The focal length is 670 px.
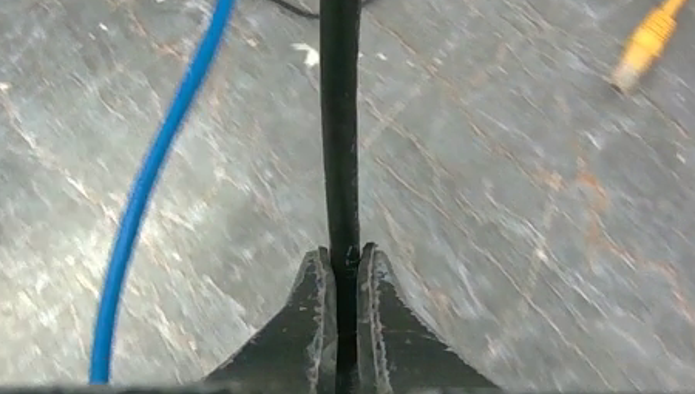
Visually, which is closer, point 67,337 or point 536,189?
point 67,337

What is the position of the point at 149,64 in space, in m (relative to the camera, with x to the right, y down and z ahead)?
(-0.084, -0.057, 0.284)

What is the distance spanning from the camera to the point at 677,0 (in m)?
0.302

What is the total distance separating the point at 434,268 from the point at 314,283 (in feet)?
0.505

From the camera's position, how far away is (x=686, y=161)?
289 mm

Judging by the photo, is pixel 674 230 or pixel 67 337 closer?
pixel 67 337

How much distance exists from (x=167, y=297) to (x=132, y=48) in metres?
0.108

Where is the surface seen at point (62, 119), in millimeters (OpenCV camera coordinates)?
(-117, -32, 275)

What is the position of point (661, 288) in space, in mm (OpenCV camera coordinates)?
(130, 38, 273)

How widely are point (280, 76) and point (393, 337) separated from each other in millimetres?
208

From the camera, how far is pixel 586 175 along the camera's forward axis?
0.284m

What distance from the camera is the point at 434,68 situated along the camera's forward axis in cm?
29.2

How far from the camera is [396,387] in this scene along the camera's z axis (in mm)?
77

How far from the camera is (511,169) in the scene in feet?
0.927

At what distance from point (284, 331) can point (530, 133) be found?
215mm

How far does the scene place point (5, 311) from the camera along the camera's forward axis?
0.834 feet

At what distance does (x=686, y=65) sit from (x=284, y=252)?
0.201 meters

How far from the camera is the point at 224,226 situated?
268 millimetres

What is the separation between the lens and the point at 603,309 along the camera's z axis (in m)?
0.269

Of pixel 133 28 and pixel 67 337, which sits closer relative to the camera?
pixel 67 337

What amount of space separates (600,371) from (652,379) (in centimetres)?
2.2
